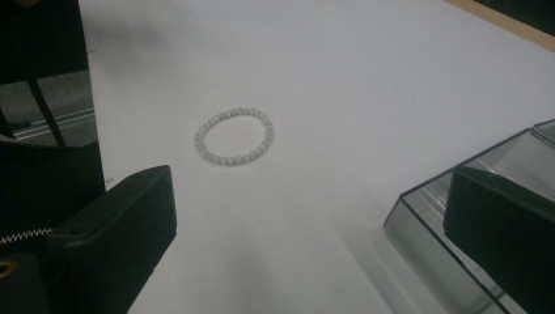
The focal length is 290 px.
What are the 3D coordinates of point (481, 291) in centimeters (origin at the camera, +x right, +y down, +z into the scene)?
(9.2, 6.1, 12.7)

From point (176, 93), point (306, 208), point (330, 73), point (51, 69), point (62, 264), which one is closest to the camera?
point (62, 264)

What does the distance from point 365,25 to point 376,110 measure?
6.94 inches

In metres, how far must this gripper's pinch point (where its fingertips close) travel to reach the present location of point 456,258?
0.089

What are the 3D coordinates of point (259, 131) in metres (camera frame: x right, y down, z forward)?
(-0.015, -0.022, 0.247)

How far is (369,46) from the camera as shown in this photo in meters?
0.346

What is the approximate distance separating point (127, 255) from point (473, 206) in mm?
91

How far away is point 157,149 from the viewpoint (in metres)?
0.229

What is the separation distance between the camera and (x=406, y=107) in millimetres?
273

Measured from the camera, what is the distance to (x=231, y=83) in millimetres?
290

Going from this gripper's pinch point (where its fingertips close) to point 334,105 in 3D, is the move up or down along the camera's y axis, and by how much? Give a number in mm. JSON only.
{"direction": "up", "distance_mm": 56}

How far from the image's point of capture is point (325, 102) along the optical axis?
0.274 m

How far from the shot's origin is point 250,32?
1.184ft

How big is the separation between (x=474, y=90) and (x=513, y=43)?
13.6cm

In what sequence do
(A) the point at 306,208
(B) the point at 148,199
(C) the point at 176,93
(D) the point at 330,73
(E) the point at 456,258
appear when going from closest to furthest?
(B) the point at 148,199 < (E) the point at 456,258 < (A) the point at 306,208 < (C) the point at 176,93 < (D) the point at 330,73

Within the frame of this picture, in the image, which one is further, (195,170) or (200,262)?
(195,170)

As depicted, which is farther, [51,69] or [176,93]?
[51,69]

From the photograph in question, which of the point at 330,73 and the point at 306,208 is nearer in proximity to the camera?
the point at 306,208

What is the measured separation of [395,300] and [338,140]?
0.414 ft

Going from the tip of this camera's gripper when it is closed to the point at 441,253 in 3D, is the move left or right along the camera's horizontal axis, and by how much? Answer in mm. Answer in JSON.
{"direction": "right", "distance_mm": 73}

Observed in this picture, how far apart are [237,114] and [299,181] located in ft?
0.294

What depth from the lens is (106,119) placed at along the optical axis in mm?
250

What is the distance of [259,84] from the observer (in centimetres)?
29.0

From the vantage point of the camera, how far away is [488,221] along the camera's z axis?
7.5cm

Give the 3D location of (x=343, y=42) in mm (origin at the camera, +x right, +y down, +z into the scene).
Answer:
(82, -141, 351)

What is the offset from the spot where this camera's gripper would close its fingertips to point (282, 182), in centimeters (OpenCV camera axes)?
(-0.5, 1.3, 10.1)

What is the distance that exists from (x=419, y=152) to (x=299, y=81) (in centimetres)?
13.5
